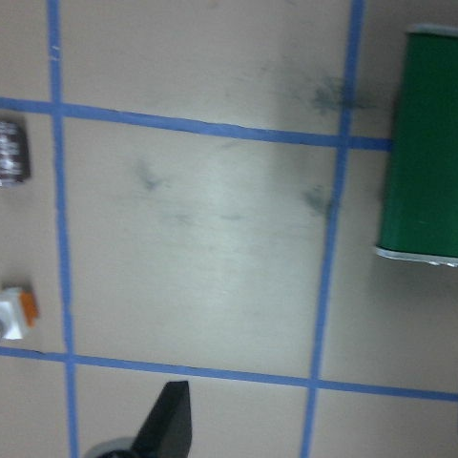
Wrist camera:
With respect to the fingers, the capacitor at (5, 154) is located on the left.
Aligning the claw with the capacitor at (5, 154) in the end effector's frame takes 10 inches left and 4 inches up.
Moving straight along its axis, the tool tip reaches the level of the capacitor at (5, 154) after 9 inches.
